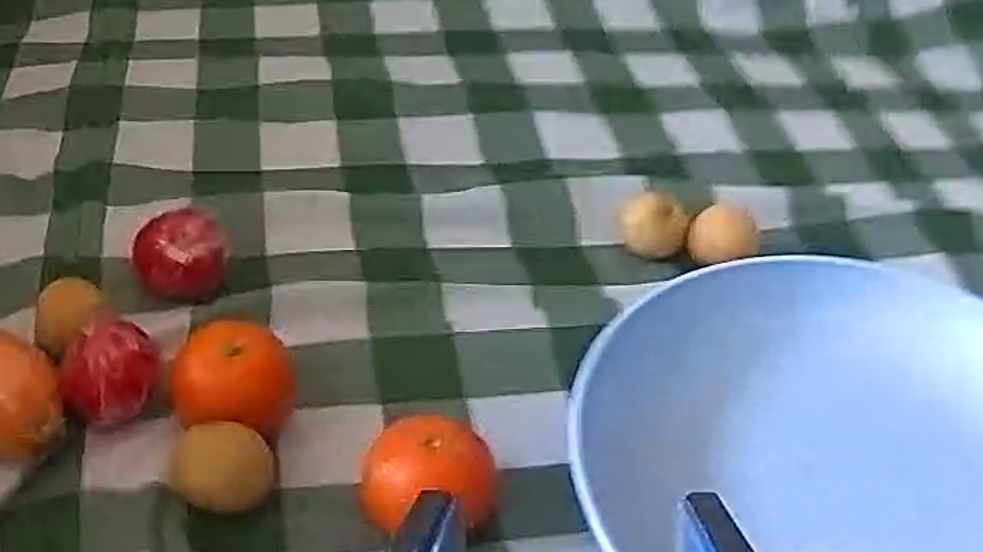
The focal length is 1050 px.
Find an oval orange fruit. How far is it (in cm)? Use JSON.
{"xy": [425, 453], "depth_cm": 28.2}
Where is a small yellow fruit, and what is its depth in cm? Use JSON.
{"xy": [221, 466], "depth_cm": 27.6}
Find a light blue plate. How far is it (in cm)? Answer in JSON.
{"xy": [880, 415], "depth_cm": 35.5}
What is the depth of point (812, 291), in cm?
37.9
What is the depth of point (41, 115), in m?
0.414
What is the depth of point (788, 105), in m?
0.525
